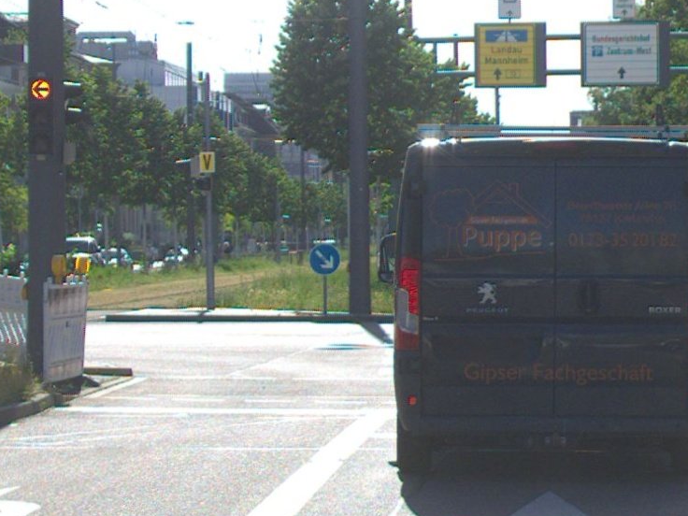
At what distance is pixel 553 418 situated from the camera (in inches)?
789

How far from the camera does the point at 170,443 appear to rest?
23858 millimetres

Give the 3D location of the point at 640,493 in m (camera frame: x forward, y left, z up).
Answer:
(19.42, -1.80, -1.42)

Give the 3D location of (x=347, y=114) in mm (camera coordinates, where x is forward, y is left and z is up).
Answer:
(68630, -61, 3056)

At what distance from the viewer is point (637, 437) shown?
1990 centimetres

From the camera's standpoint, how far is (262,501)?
18534 millimetres

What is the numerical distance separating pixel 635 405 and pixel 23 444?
5.57 meters

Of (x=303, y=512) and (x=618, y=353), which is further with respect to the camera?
(x=618, y=353)

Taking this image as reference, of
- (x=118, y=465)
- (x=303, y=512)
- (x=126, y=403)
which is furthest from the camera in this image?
(x=126, y=403)

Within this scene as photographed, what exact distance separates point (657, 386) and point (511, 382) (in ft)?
2.99

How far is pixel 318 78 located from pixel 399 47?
6.88 ft

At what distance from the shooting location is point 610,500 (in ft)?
62.2

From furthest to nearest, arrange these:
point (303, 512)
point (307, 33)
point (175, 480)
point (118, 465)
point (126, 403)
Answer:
point (307, 33), point (126, 403), point (118, 465), point (175, 480), point (303, 512)

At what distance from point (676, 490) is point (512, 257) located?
1.78 m

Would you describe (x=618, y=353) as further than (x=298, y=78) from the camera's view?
No

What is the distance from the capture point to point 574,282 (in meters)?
19.9

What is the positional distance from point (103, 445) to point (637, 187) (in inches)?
211

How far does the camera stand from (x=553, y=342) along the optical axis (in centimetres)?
2007

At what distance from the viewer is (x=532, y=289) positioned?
20063 mm

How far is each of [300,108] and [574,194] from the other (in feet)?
163

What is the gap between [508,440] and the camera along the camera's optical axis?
20964 mm

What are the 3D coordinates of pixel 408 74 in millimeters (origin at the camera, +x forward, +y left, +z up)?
(68822, -1376, 3925)

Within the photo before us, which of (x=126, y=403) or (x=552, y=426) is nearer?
(x=552, y=426)
